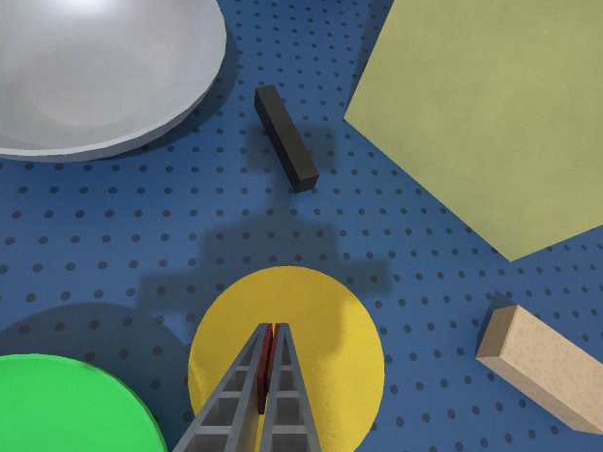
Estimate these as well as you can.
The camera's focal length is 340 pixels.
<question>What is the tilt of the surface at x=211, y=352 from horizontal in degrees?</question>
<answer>0 deg</answer>
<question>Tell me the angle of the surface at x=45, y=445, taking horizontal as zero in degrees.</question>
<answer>0 deg</answer>
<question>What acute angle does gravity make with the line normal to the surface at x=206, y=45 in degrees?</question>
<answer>57 deg</answer>
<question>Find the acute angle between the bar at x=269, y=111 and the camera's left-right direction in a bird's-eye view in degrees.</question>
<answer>66 deg</answer>
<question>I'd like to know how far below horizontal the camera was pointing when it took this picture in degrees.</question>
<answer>64 deg</answer>
